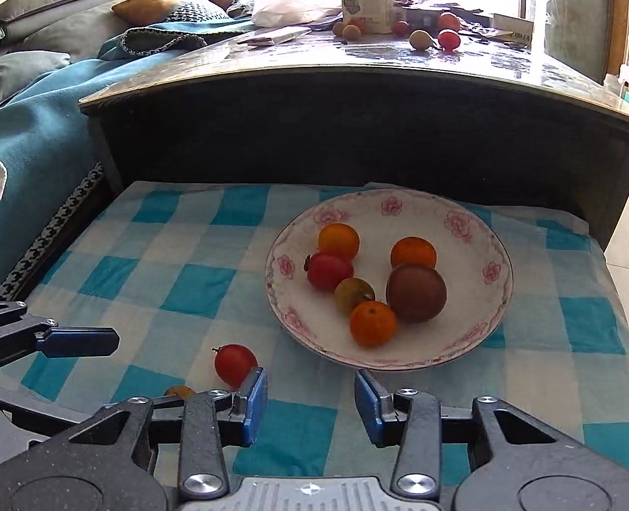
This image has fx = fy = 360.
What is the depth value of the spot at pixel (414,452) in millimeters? About 65 mm.
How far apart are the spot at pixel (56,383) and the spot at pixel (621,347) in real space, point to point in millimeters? Around 469 mm, point to point.
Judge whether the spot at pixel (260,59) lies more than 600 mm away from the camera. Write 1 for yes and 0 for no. 0
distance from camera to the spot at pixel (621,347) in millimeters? It's about 205 mm away.
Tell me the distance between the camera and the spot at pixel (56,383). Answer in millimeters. 240 mm.
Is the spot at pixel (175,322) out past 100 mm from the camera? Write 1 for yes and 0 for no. 1
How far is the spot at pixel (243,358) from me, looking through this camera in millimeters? It's roughly 229 mm from the lens.
